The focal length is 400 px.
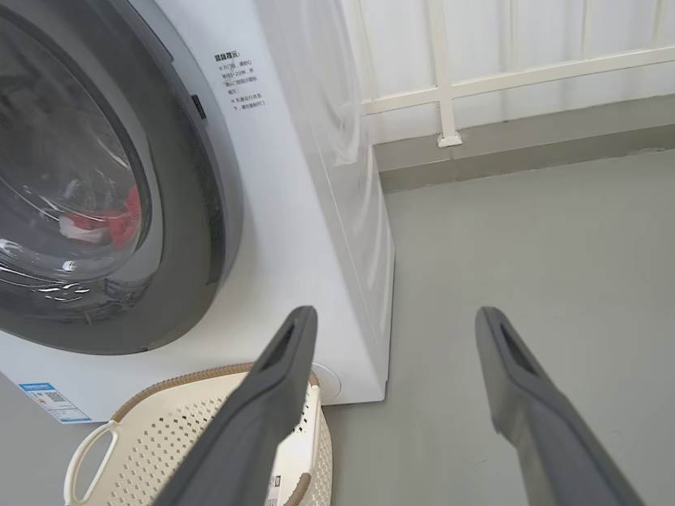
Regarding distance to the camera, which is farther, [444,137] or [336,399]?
[444,137]

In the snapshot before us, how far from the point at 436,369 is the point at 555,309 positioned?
236mm

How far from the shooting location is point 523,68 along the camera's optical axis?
110.1 centimetres

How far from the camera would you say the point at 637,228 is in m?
0.75

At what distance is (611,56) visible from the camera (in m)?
0.99

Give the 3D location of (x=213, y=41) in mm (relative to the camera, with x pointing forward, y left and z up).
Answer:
(340, 100, 174)

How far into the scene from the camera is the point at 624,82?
111.1cm

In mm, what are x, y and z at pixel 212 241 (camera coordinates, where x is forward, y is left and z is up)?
(394, 116, 10)

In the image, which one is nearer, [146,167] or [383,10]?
[146,167]

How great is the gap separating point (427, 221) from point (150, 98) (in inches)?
30.32

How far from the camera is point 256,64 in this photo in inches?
13.54

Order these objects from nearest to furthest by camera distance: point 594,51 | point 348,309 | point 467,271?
point 348,309 → point 467,271 → point 594,51

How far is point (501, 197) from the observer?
3.247 ft

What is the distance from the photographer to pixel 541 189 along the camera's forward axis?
97.0 centimetres

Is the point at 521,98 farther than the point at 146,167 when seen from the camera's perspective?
Yes

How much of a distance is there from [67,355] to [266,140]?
0.48 metres

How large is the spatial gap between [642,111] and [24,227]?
140.1 cm

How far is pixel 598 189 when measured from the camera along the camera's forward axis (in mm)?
900

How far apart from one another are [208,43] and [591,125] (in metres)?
1.10

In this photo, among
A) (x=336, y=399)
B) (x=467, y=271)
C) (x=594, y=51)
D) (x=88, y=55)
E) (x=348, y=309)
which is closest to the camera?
(x=88, y=55)

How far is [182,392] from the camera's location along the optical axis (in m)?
0.59

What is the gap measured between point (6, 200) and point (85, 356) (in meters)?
0.24

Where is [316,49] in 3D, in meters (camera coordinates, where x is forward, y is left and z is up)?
(0.470, 0.023, 0.237)
